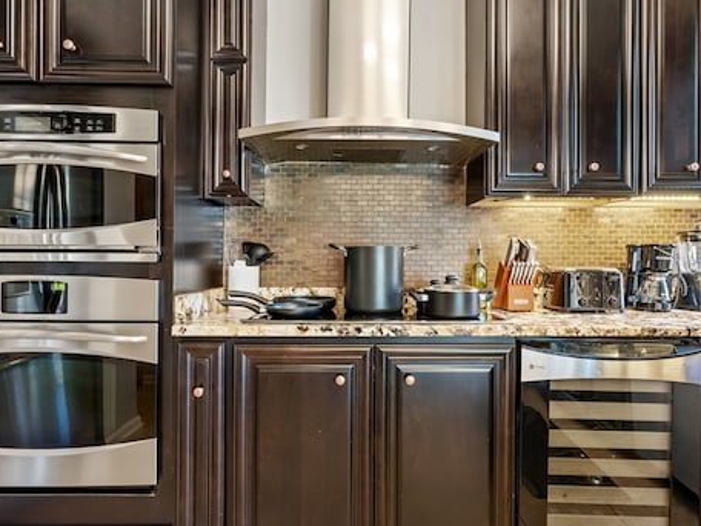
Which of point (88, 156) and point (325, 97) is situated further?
point (325, 97)

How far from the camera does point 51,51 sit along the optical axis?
1677 millimetres

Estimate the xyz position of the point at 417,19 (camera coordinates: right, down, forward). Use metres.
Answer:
(0.31, -1.11, 2.34)

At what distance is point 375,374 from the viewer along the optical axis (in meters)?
1.69

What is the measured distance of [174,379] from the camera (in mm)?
1688

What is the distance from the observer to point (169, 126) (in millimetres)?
1707

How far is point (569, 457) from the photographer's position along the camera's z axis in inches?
66.6

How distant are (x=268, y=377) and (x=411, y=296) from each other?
27.2 inches

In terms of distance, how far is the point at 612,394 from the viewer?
169 centimetres

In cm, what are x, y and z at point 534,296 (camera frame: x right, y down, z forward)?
(79, 14, 218)

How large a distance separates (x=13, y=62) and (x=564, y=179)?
199cm

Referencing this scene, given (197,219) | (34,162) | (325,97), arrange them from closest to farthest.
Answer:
(34,162)
(197,219)
(325,97)

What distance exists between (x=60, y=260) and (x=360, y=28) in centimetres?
145

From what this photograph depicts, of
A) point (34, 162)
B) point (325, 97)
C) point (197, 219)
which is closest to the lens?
point (34, 162)

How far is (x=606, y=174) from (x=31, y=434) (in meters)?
2.26

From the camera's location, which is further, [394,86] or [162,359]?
[394,86]

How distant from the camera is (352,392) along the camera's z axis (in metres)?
1.68

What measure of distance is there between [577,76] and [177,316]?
1.74 m

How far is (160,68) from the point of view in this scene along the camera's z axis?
5.54 ft

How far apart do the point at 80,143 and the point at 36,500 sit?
1.18 meters

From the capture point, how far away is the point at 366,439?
169 cm

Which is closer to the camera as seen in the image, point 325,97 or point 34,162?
point 34,162

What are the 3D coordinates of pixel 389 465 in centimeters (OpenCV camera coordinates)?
(13, 67, 169)
